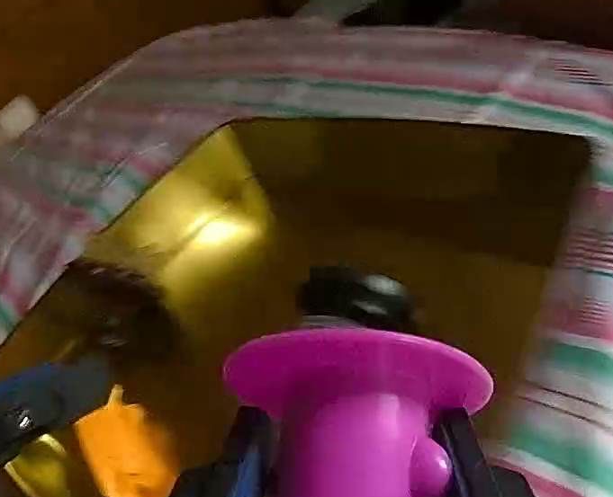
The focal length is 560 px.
What's the distance from my viewpoint to the surface at [193, 137]?

21 in

Depth reading at the surface at [268, 403]?

4 in

Of the two, the surface at [118, 443] and the surface at [104, 194], which is closest to the camera?

The surface at [118, 443]

For this image, is the camera closer to the surface at [181, 251] or not, when compared with the surface at [353, 491]?

No

how far between the surface at [353, 491] and the surface at [104, 194]

18 in

How far back from the lens is the surface at [13, 301]?

17 in

I'd like to know the distance between the surface at [268, 403] and the surface at [193, 137].

18 in

